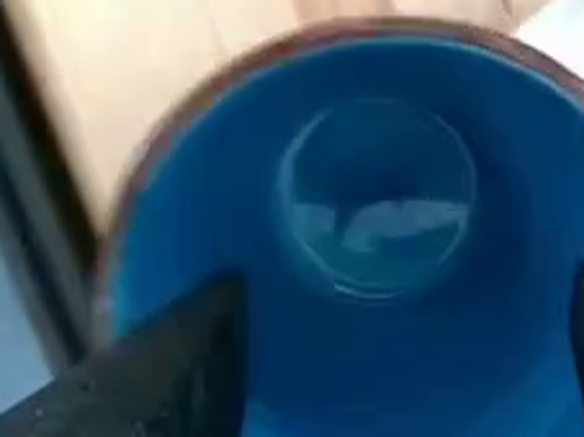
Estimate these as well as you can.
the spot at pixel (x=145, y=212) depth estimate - 11.6 centimeters.
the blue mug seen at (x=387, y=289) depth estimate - 18.9 centimeters.
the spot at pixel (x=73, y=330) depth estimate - 24.2 centimeters.
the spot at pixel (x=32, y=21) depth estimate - 22.4 centimeters.
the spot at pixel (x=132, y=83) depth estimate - 22.5 centimeters.
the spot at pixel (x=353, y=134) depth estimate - 17.9 centimeters.
